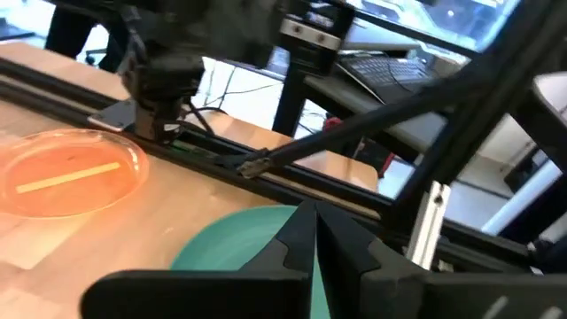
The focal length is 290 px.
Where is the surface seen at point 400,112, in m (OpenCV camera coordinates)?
(0.118, -0.052, 0.294)

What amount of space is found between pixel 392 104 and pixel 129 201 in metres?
0.310

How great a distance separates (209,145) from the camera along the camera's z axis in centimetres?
42.2

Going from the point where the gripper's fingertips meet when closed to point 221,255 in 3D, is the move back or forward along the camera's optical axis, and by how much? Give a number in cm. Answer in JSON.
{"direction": "forward", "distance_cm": 17.0}

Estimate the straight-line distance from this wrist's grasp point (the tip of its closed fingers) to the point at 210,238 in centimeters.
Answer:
19.5

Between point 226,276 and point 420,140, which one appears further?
point 420,140

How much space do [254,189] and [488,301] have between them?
0.361 m

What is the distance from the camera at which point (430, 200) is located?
1.045 ft

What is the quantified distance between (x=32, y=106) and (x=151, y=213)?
0.867 feet

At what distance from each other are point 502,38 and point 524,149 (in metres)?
3.048

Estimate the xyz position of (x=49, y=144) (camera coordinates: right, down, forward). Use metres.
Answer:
(-0.303, -0.022, 0.363)

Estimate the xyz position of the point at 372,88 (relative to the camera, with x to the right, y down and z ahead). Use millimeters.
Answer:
(196, -168, 649)

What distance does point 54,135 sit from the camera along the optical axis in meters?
0.377

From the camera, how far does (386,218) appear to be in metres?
0.381

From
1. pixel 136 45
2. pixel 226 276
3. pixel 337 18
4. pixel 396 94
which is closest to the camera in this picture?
pixel 226 276

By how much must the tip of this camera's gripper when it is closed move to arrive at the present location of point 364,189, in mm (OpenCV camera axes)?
(108, 21, 322)

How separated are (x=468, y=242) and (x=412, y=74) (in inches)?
21.01

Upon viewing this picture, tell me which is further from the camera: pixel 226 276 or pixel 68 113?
pixel 68 113

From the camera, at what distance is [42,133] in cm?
37.3

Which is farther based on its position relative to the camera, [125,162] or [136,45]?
[125,162]

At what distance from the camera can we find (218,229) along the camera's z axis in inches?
11.24

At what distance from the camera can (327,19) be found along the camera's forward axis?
0.196 metres

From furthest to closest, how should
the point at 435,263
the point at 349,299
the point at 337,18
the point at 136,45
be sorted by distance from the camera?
the point at 435,263 → the point at 136,45 → the point at 337,18 → the point at 349,299

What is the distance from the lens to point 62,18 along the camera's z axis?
1885 millimetres

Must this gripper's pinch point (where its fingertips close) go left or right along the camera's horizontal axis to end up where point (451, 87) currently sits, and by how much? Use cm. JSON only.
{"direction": "right", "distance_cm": 14.7}

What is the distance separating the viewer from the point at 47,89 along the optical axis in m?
0.435

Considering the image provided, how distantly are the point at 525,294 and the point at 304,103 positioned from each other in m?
0.660
